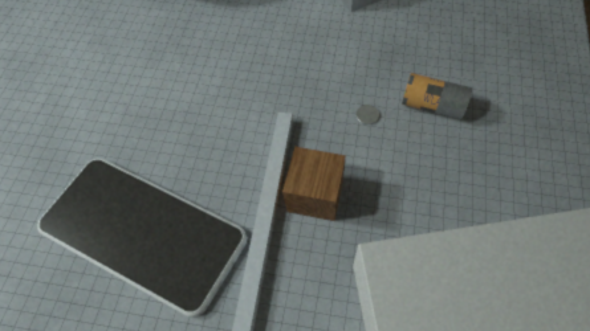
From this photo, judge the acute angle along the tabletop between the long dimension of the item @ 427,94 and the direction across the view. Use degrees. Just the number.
20
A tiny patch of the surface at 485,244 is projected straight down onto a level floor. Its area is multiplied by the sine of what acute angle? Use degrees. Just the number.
90
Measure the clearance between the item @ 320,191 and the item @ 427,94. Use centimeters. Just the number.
8.1
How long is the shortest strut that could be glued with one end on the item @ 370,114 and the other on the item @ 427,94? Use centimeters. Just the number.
2.0
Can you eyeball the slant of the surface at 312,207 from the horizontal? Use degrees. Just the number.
90
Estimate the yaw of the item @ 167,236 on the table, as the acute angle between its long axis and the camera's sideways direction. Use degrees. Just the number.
29
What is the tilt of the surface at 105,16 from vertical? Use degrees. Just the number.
90
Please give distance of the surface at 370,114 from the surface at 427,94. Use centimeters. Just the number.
4.8
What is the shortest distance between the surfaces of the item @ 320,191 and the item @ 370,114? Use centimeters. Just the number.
5.4
